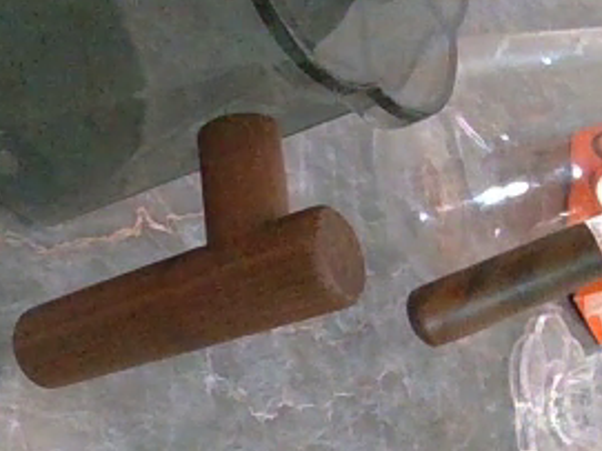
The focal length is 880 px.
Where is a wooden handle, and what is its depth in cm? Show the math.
Location: (552, 267)
Edge pixels: (411, 325), (598, 247)
Apparent size = √((598 − 411)² + (325 − 247)²) = 203 px
Actual size ≈ 6.4 cm
Distance = focal length × actual size / apparent size = 880 × 6.4 / 203 = 27.7 cm
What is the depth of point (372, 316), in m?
0.340
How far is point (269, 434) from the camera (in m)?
0.284
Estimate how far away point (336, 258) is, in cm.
15.4
